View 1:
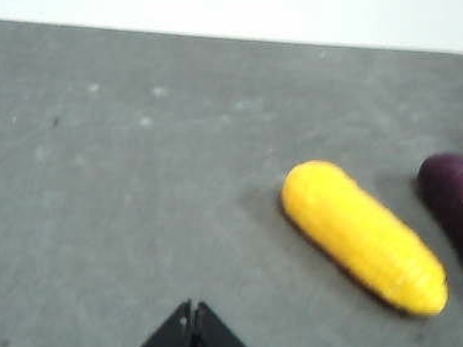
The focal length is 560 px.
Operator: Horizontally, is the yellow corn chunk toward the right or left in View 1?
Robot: Right
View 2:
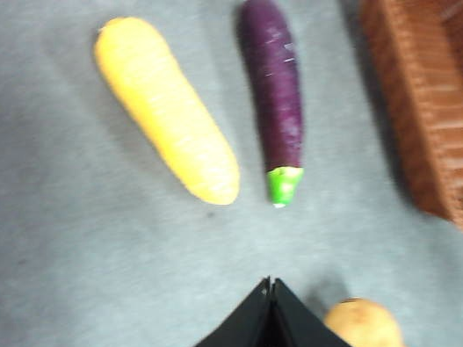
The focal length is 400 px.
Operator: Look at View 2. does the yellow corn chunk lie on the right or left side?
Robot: Left
